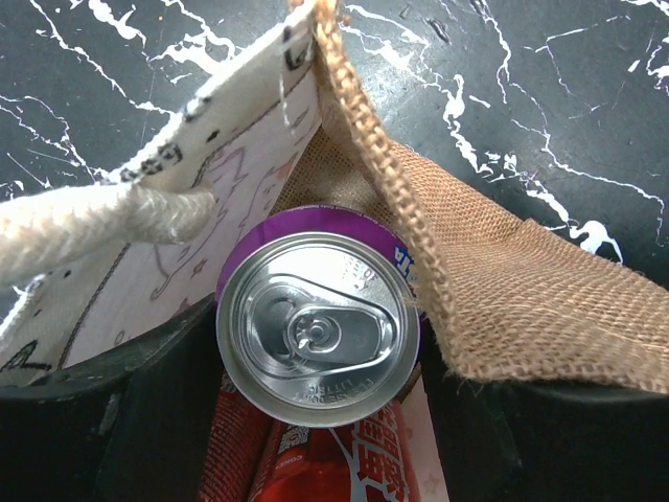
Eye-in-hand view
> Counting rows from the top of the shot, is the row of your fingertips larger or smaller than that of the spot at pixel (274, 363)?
Smaller.
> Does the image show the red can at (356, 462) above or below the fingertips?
Below.
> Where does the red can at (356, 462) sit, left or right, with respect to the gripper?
Right.
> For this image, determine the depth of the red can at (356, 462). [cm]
~13.4 centimeters.
